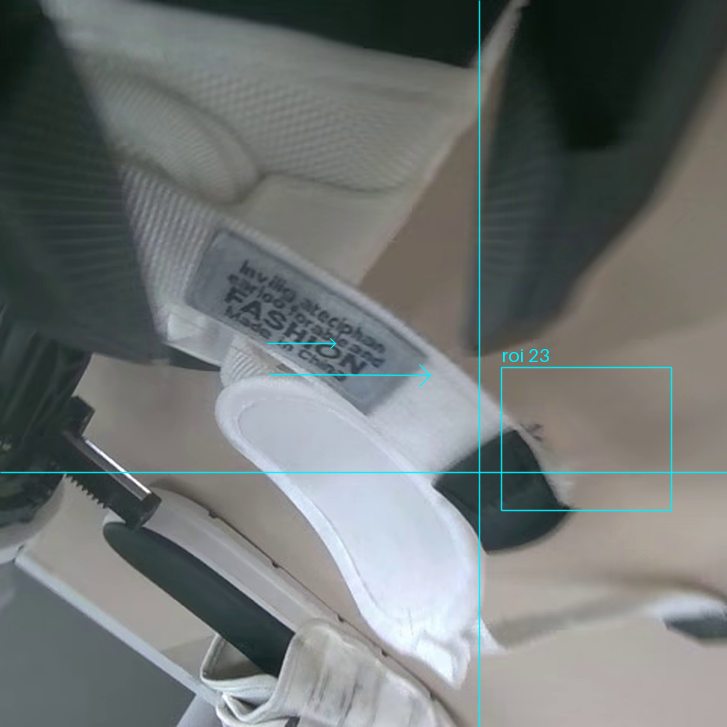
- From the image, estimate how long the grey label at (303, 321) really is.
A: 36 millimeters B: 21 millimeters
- A
